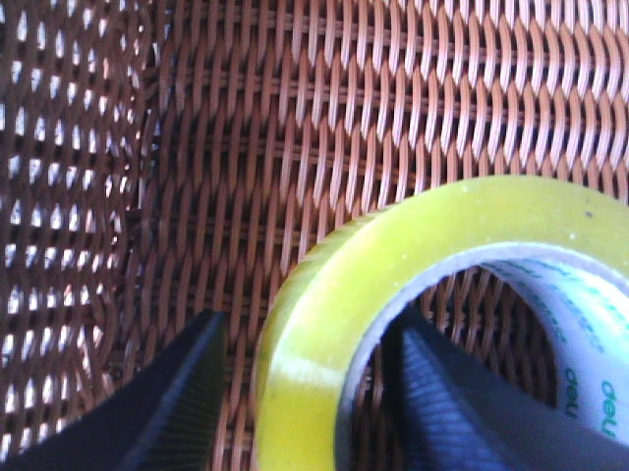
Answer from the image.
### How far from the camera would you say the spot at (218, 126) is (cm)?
16.2 centimetres

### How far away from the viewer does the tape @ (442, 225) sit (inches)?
3.9 inches

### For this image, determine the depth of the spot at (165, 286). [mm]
156 millimetres

